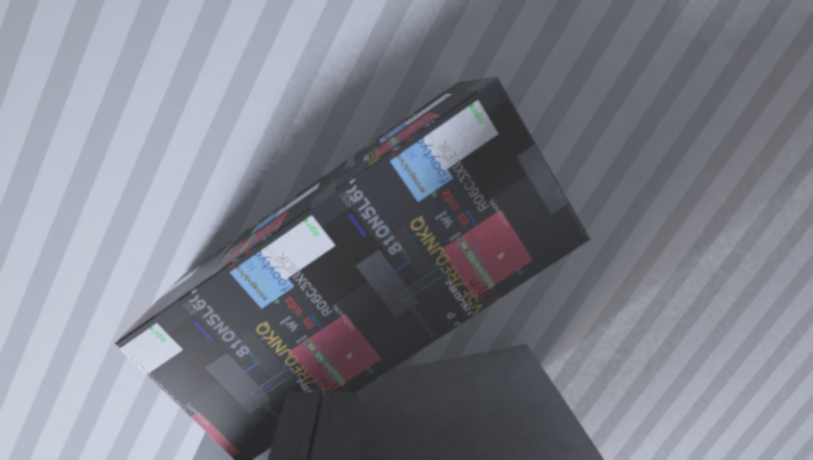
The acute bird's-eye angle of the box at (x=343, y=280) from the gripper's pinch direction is 35°.
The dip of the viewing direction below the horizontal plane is 73°.
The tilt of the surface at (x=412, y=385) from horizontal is 90°.
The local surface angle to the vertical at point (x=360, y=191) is 90°.
